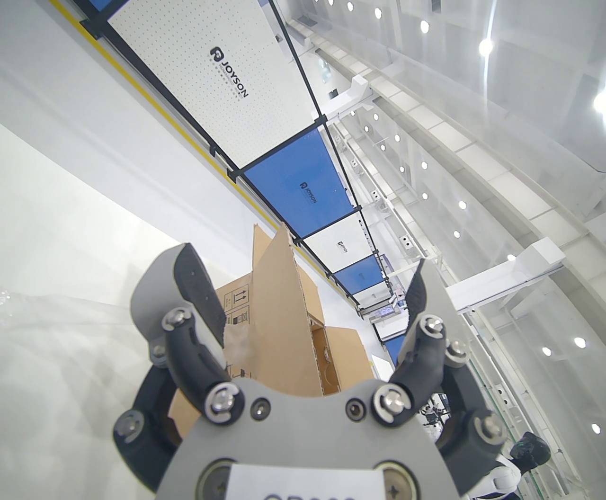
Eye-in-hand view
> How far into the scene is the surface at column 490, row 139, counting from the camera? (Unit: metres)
6.12
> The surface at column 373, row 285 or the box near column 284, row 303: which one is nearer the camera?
box near column 284, row 303
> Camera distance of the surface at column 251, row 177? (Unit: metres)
2.51
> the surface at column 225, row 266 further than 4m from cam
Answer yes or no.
No
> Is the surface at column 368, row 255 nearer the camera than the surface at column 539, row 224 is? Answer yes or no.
Yes
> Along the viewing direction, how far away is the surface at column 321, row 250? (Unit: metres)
3.88
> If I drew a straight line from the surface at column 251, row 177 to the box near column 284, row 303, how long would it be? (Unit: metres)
2.51
